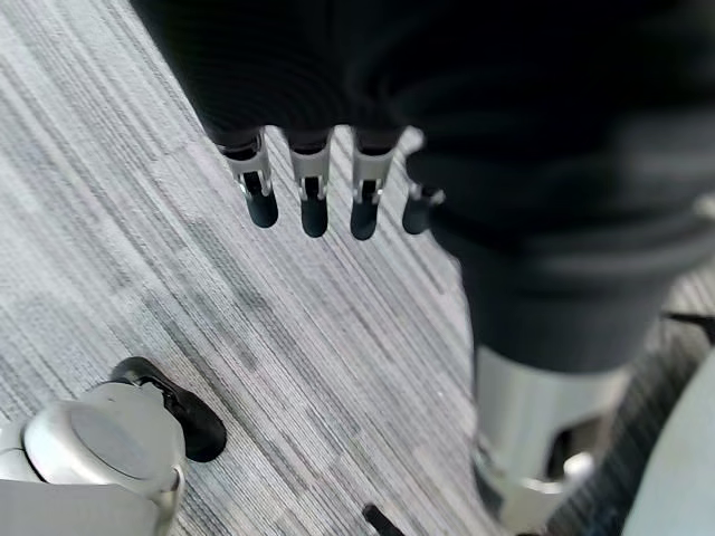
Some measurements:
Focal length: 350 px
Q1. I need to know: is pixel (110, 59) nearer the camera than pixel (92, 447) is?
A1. Nope.

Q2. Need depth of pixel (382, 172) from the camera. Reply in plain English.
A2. Estimated at 14.1 cm.

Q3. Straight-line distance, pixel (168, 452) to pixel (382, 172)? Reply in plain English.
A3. approx 25.9 cm

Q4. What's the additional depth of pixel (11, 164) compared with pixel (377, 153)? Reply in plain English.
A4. Pixel (11, 164) sits 31.9 cm further back.

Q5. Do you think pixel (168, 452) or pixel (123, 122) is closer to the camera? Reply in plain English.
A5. Pixel (168, 452).

